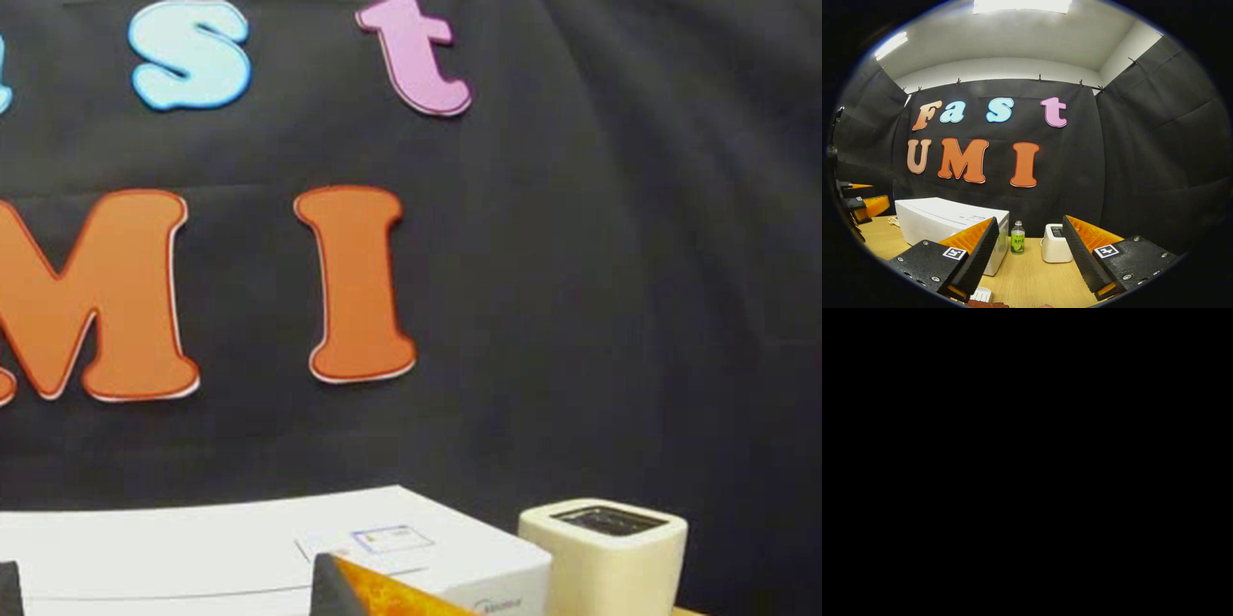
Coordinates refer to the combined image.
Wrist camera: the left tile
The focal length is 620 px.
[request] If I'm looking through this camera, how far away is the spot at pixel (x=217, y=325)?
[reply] 751 mm
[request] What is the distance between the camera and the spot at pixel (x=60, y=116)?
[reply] 726 mm
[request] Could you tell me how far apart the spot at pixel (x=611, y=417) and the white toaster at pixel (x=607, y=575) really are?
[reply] 364 mm
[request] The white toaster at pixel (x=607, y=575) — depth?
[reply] 548 mm
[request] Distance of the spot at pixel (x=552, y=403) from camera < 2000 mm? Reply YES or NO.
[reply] YES
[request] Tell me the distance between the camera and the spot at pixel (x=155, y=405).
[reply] 707 mm
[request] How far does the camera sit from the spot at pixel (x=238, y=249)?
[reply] 781 mm
